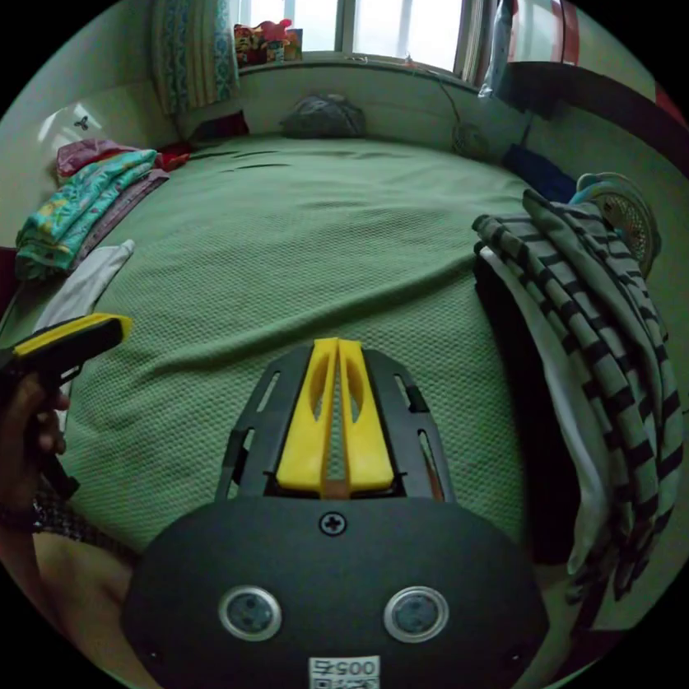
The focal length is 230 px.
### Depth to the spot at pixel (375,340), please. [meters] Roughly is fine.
0.24 m

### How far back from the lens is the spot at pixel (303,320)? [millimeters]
238 mm

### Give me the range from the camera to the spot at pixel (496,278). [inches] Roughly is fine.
9 in

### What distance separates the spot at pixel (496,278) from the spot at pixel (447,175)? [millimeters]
632 mm

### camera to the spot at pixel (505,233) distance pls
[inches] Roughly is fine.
7 in

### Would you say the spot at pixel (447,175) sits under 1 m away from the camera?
yep

